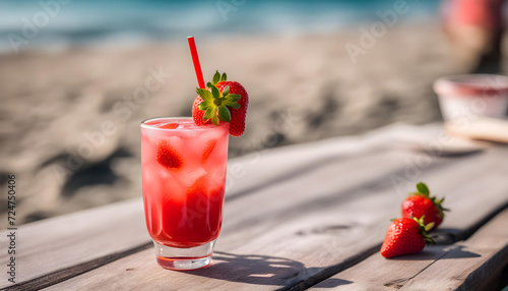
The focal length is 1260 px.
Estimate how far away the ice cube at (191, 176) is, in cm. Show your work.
Edges: (181, 183), (204, 169)
True span ≈ 2.3 cm
Span in pixels = √((204 - 181)² + (183 - 169)²) = 27 px
Distance = focal length · true span / span in pixels = 1260 · 2.3 / 27 = 107.3 cm
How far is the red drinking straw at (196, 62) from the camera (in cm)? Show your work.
Edges: (190, 36), (202, 88)
True span ≈ 4.7 cm
Span in pixels = √((202 - 190)² + (88 - 36)²) = 53 px
Distance = focal length · true span / span in pixels = 1260 · 4.7 / 53 = 111.7 cm
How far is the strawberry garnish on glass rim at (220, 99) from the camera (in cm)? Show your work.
Edges: (195, 90), (248, 106)
True span ≈ 4.7 cm
Span in pixels = √((248 - 195)² + (106 - 90)²) = 55 px
Distance = focal length · true span / span in pixels = 1260 · 4.7 / 55 = 107.7 cm
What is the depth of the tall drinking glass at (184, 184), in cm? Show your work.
Edges: (184, 117), (184, 270)
True span ≈ 13.2 cm
Span in pixels = 270 - 117 = 153 px
Distance = focal length · true span / span in pixels = 1260 · 13.2 / 153 = 108.7 cm
